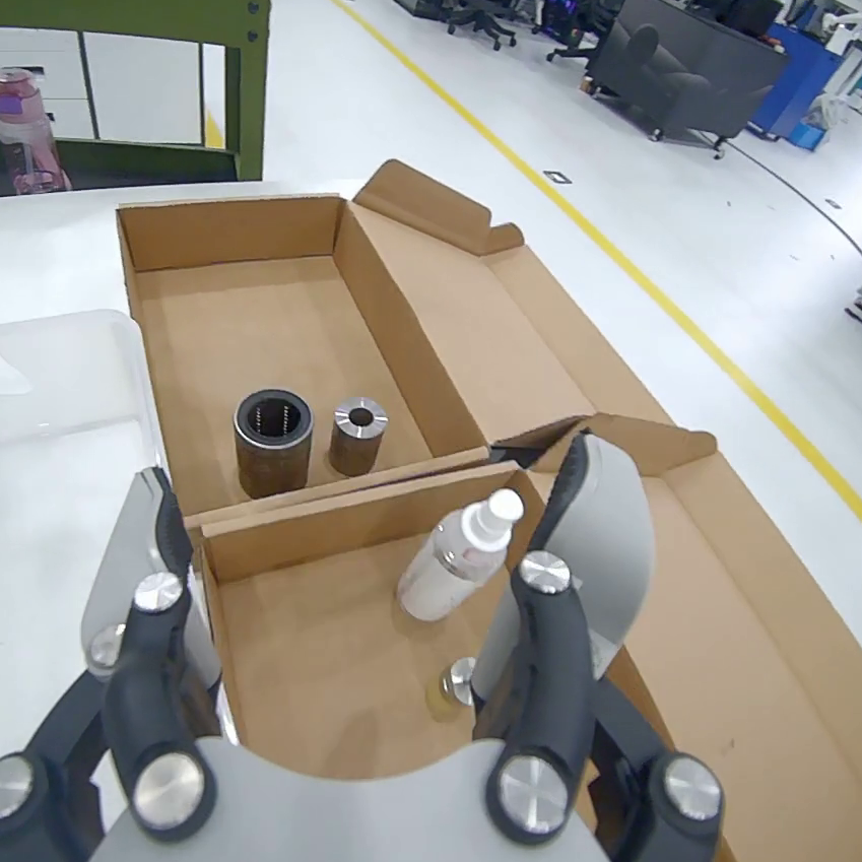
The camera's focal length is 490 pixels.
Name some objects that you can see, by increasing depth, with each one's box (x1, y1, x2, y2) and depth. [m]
white spray bottle: [397, 488, 524, 621], 0.245 m
metal cylinder: [234, 389, 313, 499], 0.344 m
metal cylinder: [328, 397, 388, 476], 0.369 m
open cardboard box: [119, 162, 593, 523], 0.430 m
blue cabinet: [748, 24, 842, 137], 3.182 m

